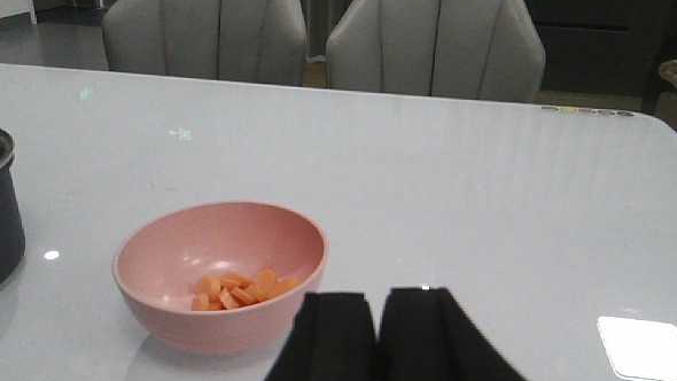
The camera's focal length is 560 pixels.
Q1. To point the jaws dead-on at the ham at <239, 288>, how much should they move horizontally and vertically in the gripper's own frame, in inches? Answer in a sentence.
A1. To line the gripper up with the ham at <239, 288> in its own frame, it should move 4 in to the left and 6 in down.

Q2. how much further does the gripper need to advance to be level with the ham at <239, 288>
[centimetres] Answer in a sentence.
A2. The axial distance from the jaws to the ham at <239, 288> is 25 cm.

